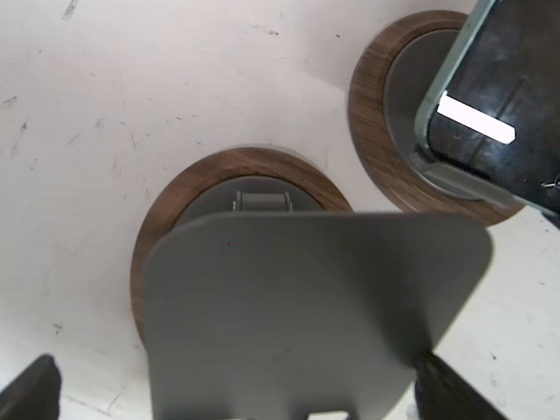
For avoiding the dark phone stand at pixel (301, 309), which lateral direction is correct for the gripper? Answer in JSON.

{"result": "left"}

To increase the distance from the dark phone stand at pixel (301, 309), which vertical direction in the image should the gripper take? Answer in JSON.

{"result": "down"}

